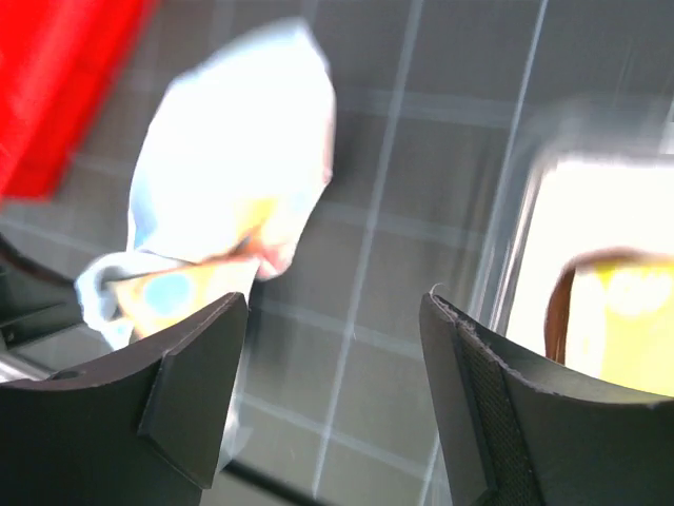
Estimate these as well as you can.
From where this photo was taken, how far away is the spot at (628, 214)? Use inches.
It's roughly 11.2 in from the lens.
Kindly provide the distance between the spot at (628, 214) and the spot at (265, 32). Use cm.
approx 37.8 cm
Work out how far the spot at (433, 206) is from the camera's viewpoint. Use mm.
The depth is 372 mm.
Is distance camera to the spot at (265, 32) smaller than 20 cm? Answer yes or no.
No.
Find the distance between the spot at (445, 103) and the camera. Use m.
I'd say 0.365 m.
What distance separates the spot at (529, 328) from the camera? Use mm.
The camera is 314 mm from the spot at (529, 328).
